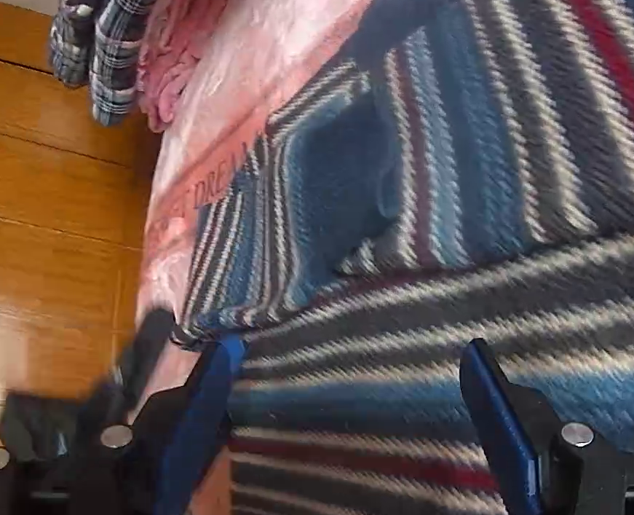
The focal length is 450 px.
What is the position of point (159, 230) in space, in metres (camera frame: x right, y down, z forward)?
(-0.268, -0.043, 0.725)

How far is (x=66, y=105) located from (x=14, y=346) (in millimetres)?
1143

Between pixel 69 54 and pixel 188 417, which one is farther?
pixel 69 54

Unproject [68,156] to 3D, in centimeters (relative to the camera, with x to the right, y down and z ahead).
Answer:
(-115.7, -44.7, 179.8)

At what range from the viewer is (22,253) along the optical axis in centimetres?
159.2

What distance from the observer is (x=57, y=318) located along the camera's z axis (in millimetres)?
1628

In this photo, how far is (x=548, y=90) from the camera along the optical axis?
156mm

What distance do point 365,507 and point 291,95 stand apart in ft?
1.099

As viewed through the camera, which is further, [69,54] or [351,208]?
[69,54]

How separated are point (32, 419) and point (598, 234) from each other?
0.285 meters

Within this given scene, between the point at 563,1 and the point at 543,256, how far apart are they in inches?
4.38

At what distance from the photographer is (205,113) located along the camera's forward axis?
2.107ft

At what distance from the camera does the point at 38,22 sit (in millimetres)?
1788

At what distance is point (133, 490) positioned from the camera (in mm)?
68

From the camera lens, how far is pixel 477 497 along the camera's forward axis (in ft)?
0.509

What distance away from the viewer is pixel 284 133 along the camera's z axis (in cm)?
35.4

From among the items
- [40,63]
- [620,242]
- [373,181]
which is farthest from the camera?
[40,63]

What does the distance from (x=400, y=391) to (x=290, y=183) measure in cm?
17.6

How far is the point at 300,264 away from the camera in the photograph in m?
0.295

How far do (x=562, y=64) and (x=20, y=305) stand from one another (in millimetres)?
1942

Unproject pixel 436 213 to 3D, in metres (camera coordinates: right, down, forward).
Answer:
(0.056, -0.020, 0.203)

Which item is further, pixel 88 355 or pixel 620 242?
pixel 88 355

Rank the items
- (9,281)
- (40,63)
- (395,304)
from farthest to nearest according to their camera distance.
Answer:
(40,63) → (9,281) → (395,304)
